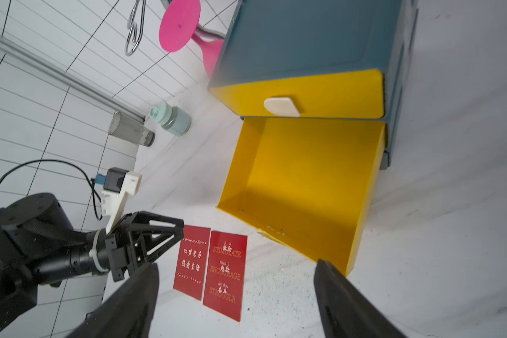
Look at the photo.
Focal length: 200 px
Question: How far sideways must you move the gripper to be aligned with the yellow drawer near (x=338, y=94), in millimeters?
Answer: 91 mm right, more or less.

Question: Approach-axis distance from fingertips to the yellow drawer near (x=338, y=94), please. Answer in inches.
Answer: Close to 4.9 in.

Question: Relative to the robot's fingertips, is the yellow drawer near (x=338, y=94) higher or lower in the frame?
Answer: In the frame, the yellow drawer near (x=338, y=94) appears higher than the robot's fingertips.

